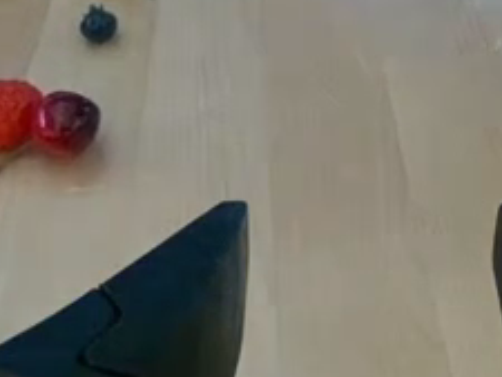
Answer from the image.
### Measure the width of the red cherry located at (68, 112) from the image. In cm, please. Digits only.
2.1

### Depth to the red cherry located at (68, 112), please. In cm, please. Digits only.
24.1

